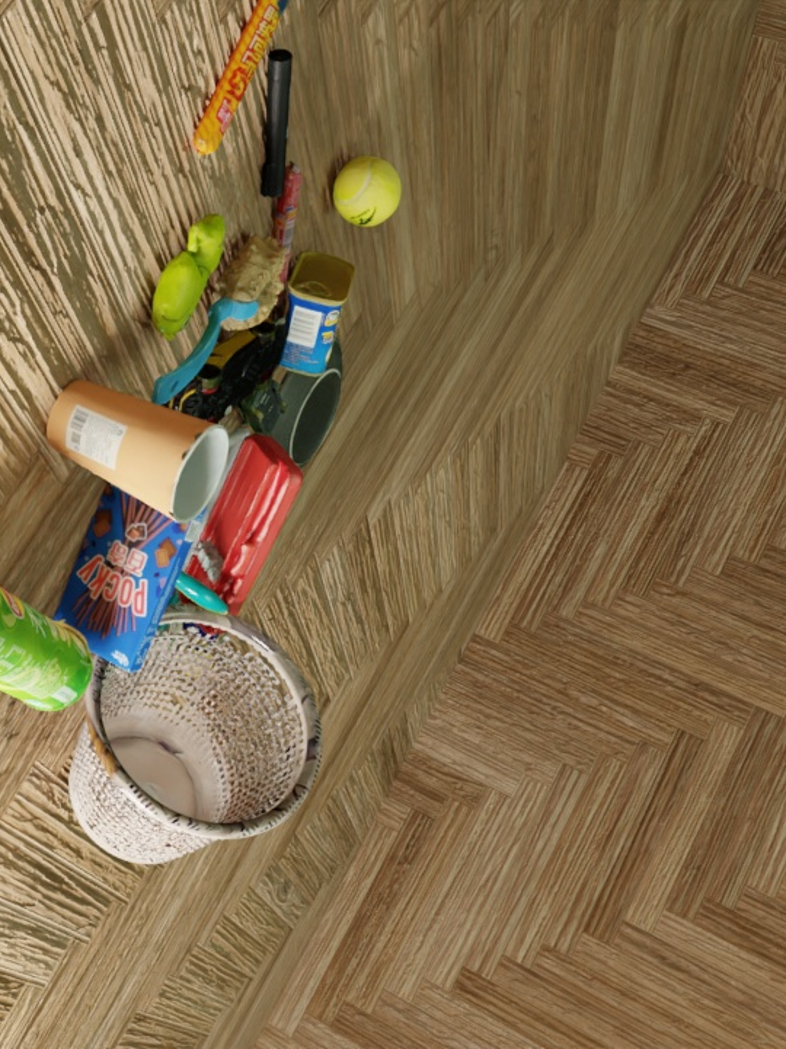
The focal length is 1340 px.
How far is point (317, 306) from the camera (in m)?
1.252
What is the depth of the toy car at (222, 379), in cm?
120.6
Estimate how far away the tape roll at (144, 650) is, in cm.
133.5
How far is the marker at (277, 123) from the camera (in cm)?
110.9
